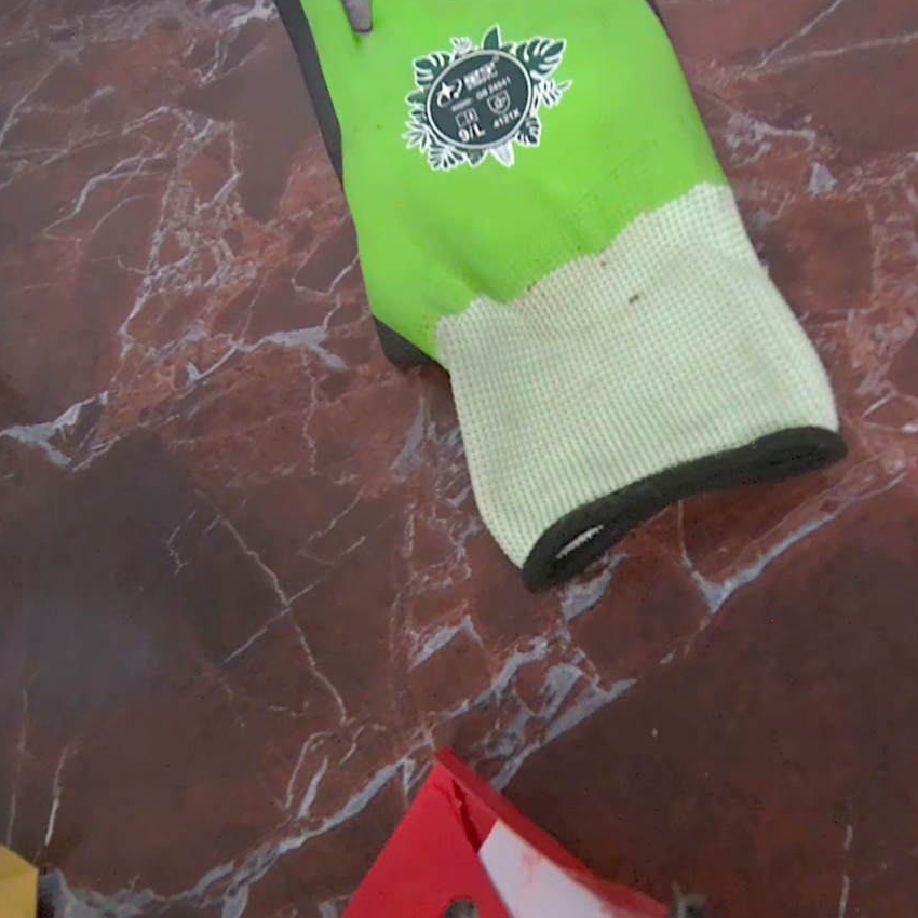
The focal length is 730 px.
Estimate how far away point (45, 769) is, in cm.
18.1
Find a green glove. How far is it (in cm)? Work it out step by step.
Pixel: (561, 261)
Edges: (362, 267), (696, 111)
Span in the image = sqrt((696 - 362)**2 + (267 - 111)**2) = 369 px
Physical span ~ 9.1 cm
Depth = focal length * physical span / span in the image = 730 * 9.1 / 369 = 18.0 cm
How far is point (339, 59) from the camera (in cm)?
21.0
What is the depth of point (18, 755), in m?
0.18
